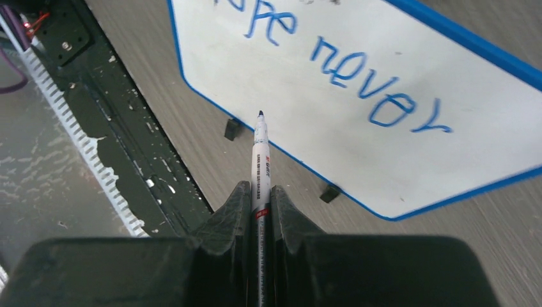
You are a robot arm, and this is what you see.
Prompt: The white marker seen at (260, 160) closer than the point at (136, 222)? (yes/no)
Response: yes

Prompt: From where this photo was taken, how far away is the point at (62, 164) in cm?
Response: 41.3

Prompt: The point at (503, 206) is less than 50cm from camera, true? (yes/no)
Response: yes

